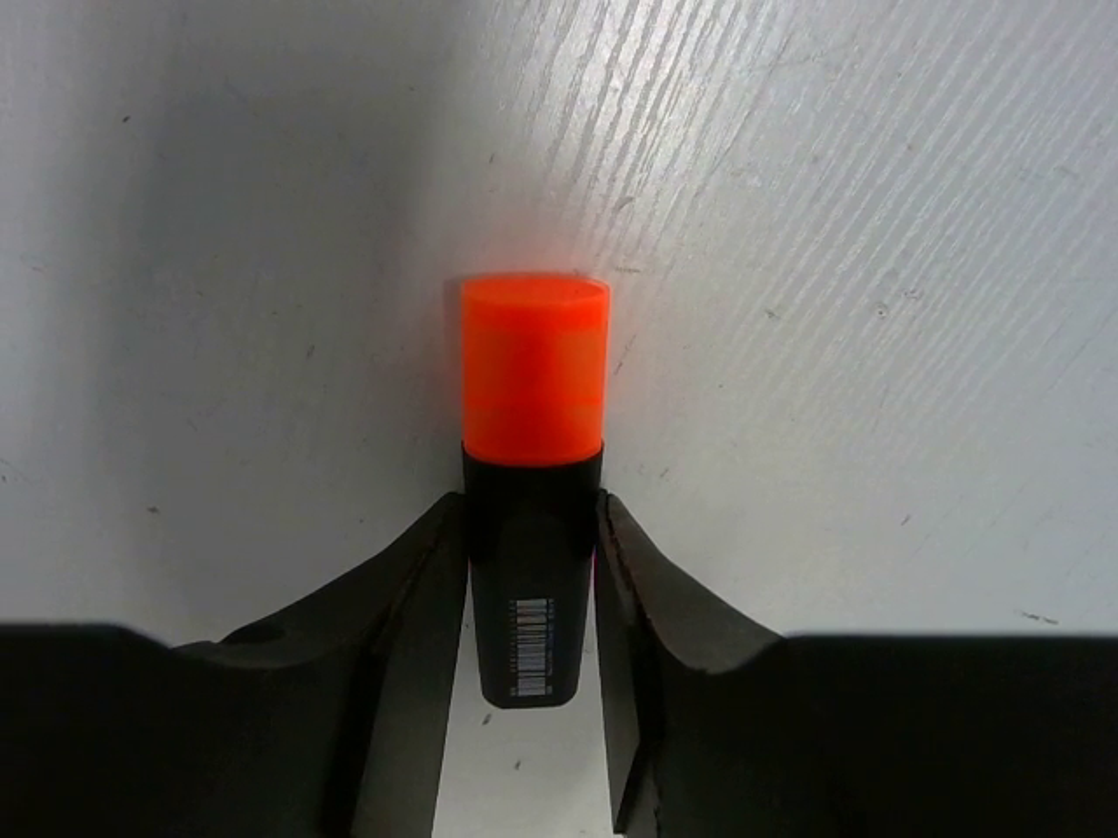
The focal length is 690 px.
In the real world, how wide is the orange-and-black marker, in cm?
Answer: 2.5
Give the depth of the orange-and-black marker relative to the camera. (in cm)
Answer: 11.4
